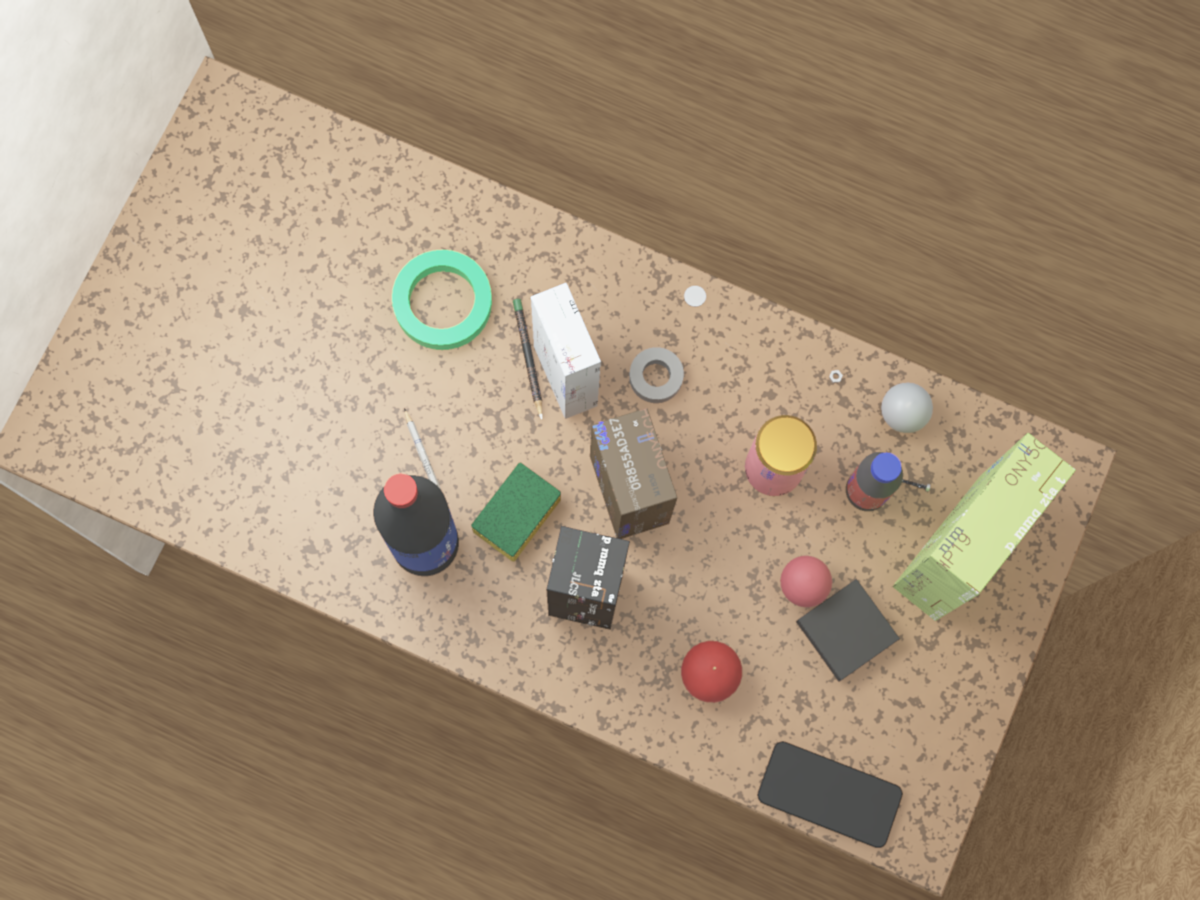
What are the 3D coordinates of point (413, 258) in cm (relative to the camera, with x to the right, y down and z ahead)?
(-21.5, -22.1, 203.9)

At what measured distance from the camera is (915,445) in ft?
6.568

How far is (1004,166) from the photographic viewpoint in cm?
294.0

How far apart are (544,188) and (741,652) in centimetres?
119.6

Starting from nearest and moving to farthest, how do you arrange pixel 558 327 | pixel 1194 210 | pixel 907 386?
pixel 558 327
pixel 907 386
pixel 1194 210

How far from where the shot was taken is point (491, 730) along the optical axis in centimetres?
272.1

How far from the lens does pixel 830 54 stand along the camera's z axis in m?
2.978

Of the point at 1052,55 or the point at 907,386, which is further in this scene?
the point at 1052,55

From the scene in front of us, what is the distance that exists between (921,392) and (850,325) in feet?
3.030

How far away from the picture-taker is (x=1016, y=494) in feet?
5.814

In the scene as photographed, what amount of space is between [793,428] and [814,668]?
273 millimetres

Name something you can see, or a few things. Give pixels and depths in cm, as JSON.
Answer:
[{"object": "phone", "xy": [830, 794], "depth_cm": 190.6}, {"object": "pencil", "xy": [420, 449], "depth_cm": 198.2}]

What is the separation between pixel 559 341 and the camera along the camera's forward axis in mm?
1824

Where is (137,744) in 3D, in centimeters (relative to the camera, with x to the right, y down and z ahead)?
(-70.8, 45.1, 270.6)

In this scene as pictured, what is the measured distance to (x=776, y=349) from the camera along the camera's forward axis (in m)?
2.024

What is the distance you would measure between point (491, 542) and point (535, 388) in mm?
187

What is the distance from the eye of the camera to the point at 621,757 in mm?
2715

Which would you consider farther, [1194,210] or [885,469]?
[1194,210]
